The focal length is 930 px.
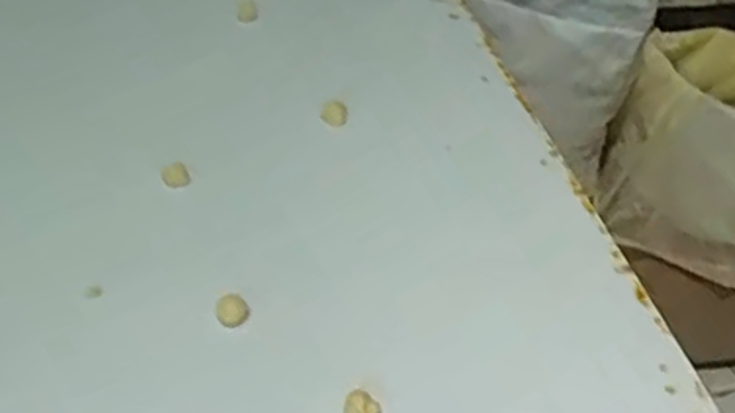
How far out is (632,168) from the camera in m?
1.443

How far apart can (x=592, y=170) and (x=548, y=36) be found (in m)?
0.283

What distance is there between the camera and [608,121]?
4.527 ft

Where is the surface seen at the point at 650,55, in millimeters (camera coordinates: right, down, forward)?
(417, -221, 1356)

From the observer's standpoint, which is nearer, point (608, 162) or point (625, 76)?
point (625, 76)

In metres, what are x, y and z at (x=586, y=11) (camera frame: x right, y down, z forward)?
(0.282, -0.249, 1.193)

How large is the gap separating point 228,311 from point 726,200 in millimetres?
1056

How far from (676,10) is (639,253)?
40.1 centimetres

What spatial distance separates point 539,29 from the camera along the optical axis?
131.1cm

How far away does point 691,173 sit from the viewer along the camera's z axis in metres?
1.388

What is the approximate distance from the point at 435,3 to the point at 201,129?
0.306 m

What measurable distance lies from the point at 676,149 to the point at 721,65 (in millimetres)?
252

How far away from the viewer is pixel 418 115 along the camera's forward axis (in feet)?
3.194

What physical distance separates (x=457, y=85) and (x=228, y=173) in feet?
0.976

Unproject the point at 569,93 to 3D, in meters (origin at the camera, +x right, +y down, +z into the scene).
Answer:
(0.280, -0.156, 1.279)

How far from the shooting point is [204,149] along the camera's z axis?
1.044 meters

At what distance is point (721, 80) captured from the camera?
154.7 centimetres

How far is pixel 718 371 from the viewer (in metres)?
1.593

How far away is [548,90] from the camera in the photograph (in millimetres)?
1260
